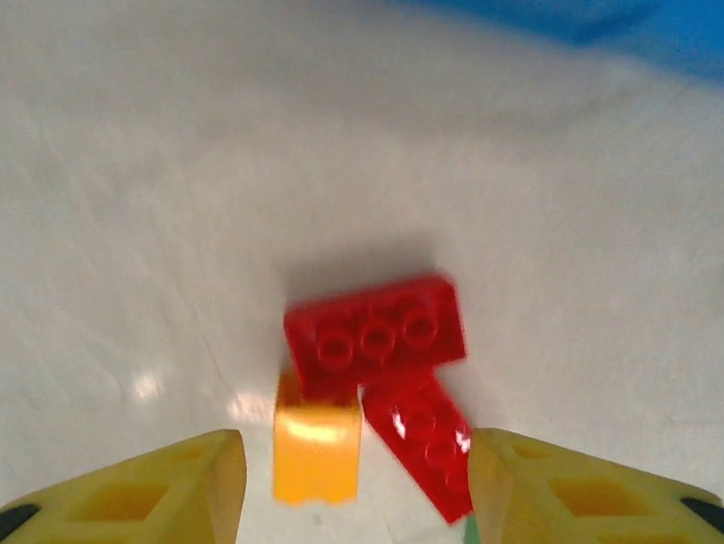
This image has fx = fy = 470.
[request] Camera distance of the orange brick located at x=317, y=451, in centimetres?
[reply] About 16.9 centimetres.
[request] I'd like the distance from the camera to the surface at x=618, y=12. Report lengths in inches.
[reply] 6.9 inches from the camera.
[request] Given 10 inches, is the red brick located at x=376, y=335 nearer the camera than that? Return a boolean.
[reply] True
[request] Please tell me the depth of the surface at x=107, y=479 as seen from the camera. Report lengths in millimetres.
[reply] About 69 millimetres from the camera.
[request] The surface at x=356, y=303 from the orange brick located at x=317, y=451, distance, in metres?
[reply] 0.056 metres or so.
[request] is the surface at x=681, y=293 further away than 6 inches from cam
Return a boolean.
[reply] True
